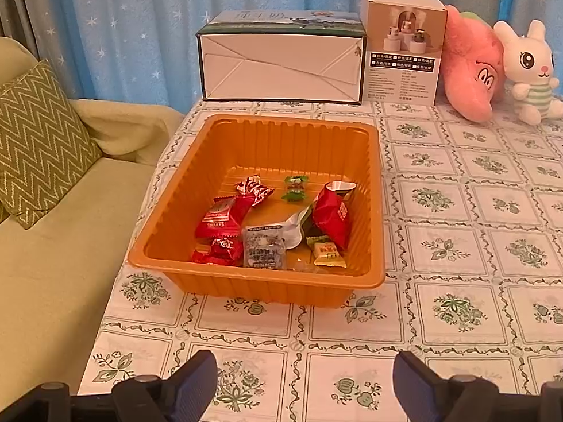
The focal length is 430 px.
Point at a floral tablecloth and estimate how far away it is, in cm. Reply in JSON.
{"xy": [517, 235], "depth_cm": 46.7}
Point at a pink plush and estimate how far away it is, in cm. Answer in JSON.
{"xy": [471, 63], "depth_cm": 65.7}
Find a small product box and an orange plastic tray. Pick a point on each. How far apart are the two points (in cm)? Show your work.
Small product box: pixel (403, 46), depth ~ 63.7 cm
Orange plastic tray: pixel (258, 136), depth ~ 52.5 cm
Difference across the image ~ 29.5 cm
Depth difference = 63.7 - 52.5 = 11.2 cm
Total distance = sqrt(difference across the image**2 + depth difference**2) = sqrt(29.5**2 + 11.2**2) = 31.6 cm
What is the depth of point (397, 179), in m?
0.539
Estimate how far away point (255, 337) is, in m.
0.366
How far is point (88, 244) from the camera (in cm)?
92.6
